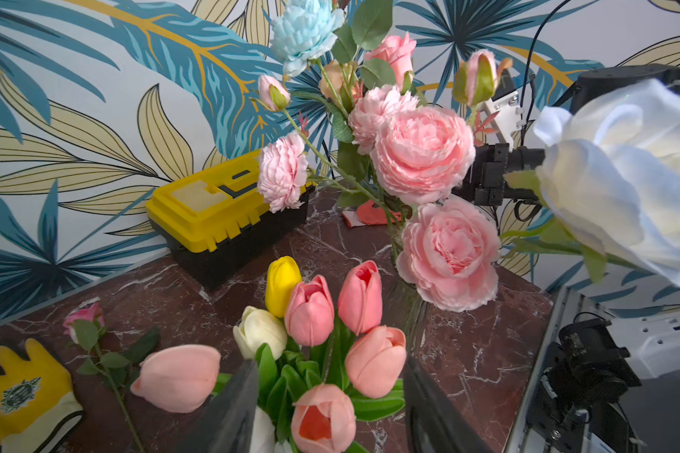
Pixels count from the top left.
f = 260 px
**Question:** How much left-right adjustment before the fingers are lined up with the pink carnation seen at x=284, y=162? No need to be exact.
**Answer:** I'd say 4 cm left.

**Question:** Robot self-check: advance 6.7 cm in gripper direction; still short of the hot-pink rose seen at x=449, y=235? Write 1 for yes and 0 for no.
**Answer:** 1

**Question:** Figure out whether the hot-pink rose seen at x=449, y=235 lies left or right of the hand.
**Answer:** Should be right.

**Question:** how far forward along the tool axis is the pink carnation seen at x=284, y=162 relative to the finger tips
No need to be exact.
**Answer:** 18 cm ahead.

